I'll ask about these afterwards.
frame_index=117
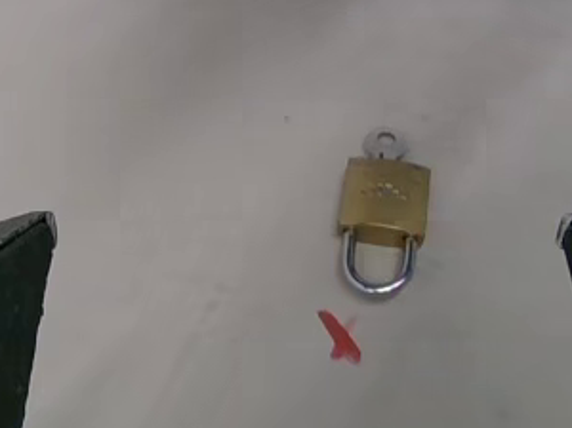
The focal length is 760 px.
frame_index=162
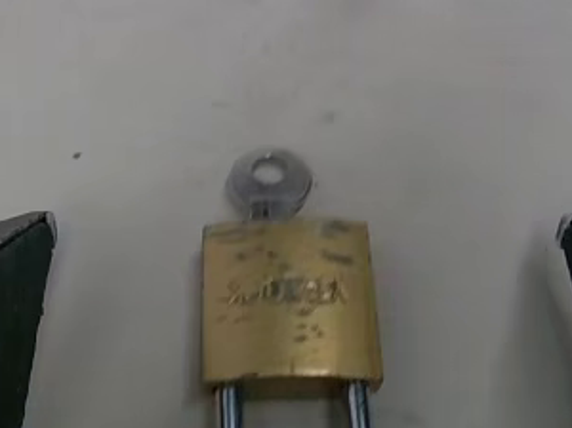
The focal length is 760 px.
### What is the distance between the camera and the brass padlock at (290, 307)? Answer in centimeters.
Looks like 9.2 cm.

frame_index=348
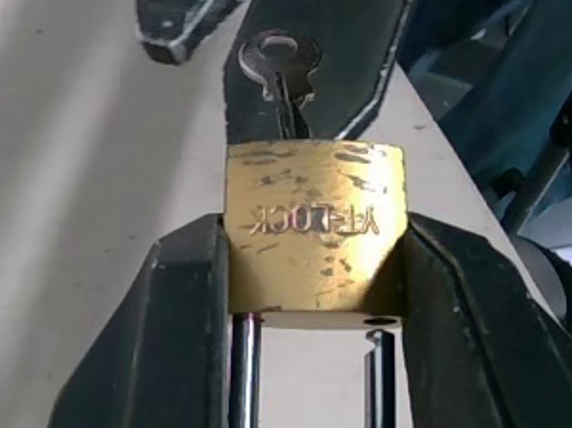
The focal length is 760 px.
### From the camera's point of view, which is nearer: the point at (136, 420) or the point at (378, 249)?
Looks like the point at (136, 420).

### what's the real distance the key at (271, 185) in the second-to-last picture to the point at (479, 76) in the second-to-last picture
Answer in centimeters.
Close to 3.8 cm.

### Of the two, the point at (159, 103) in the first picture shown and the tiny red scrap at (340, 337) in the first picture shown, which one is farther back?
Probably the point at (159, 103) in the first picture shown.

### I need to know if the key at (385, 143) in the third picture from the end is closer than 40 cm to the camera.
yes

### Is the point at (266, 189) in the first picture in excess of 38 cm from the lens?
no

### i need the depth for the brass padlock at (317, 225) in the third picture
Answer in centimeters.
I'd estimate 9.2 cm.

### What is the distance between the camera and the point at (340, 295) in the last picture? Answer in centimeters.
Roughly 8.9 cm.

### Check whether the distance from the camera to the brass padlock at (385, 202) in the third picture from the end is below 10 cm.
no

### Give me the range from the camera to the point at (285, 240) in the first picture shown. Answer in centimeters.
Close to 20.0 cm.

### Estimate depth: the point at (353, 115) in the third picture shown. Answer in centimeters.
11.2 cm.

